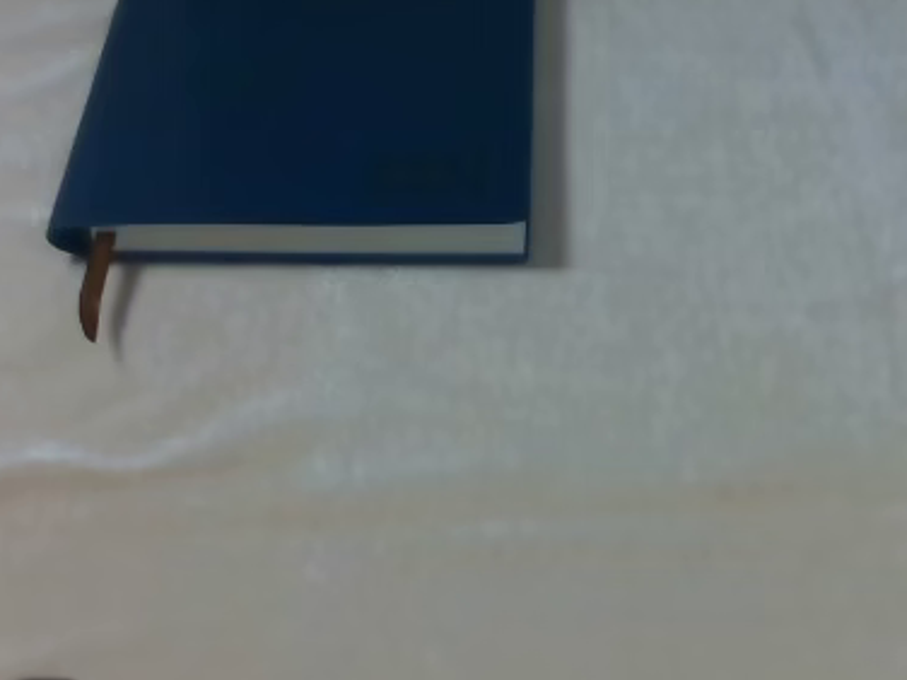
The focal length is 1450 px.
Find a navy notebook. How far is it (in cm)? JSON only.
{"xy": [312, 85], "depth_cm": 51.9}
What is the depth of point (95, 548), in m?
0.42
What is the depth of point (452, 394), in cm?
45.9
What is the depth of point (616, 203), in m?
0.51
